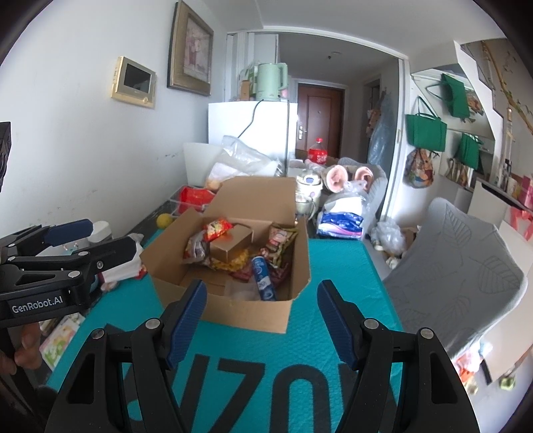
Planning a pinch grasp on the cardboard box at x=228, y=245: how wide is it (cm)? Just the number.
5.3
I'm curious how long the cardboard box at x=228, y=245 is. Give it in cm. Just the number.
10.5
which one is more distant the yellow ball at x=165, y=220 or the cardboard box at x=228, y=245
yellow ball
